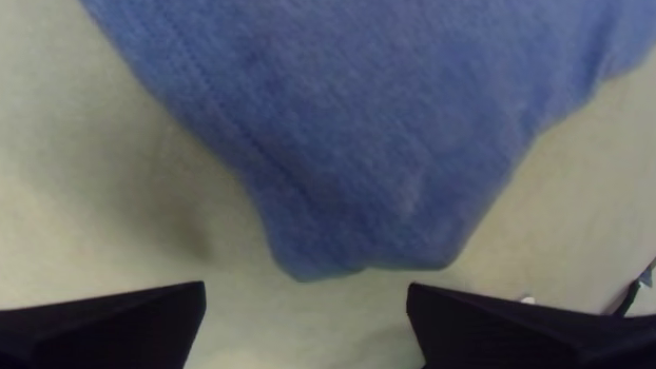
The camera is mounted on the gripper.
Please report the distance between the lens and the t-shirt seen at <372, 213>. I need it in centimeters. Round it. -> Estimated at 13 centimeters.
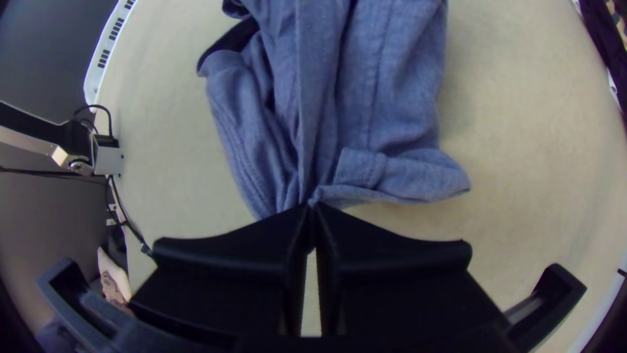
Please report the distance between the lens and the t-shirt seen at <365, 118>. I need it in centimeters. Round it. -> Estimated at 13 centimeters.
